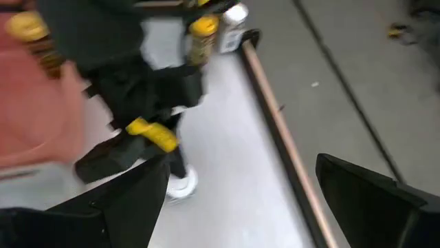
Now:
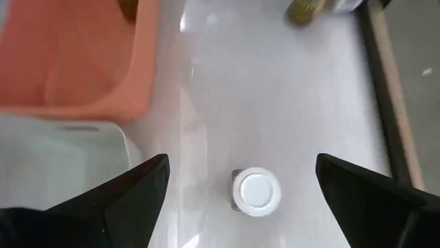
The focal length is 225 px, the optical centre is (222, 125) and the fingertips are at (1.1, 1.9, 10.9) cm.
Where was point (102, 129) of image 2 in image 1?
[42, 172]
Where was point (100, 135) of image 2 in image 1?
[38, 179]
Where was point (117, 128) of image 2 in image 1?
[57, 169]
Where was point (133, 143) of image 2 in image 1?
[72, 181]
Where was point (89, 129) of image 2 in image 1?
[27, 173]
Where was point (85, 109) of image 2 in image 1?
[24, 155]
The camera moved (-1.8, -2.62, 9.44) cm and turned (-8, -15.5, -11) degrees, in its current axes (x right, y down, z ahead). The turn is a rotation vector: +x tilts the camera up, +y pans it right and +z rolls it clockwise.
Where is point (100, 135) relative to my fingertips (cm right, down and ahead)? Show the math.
Match in image 1: (38, 179)
Lens distortion: small
Without the rotation = (38, 179) rotated by (8, 15.5, 11) degrees = (121, 116)
Shift in x = 121 − 100 = 21 px
Pixels from centre = 121 − 222 = -101 px
Depth = (focal length × move right − pixels from centre × move ahead) / shift = (225 × (-1.8) − (-101) × 9.44) / 21 = (-405 − (-953.44)) / 21 = 548.44 / 21 = 26.1 cm
Right of the camera ≈ -14.3 cm
Down from the camera ≈ 1.2 cm
Offset = (right, down, depth) − fingertips = (-14.3, 1.2, 26.1) − (1.1, 1.9, 10.9) = (-15.4, -0.7, 15.2) cm
Between the fingers? no
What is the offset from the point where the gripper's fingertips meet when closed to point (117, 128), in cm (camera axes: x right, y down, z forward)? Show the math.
Match in image 1: (57, 169)
Lens distortion: small, but the shift is too small to rely on once the turn is undone
Estimated depth ≈ 25.1 cm
Right of the camera = (x − centre x) × depth / focal length = (117 − 222) × 25.1 / 225 = -11.7 cm
Down from the camera = (y − centre y) × depth / focal length = (128 − 125) × 25.1 / 225 = 0.3 cm
Offset = (right, down, depth) − fingertips = (-11.7, 0.3, 25.1) − (1.1, 1.9, 10.9) = (-12.8, -1.6, 14.2) cm
Between the fingers? no
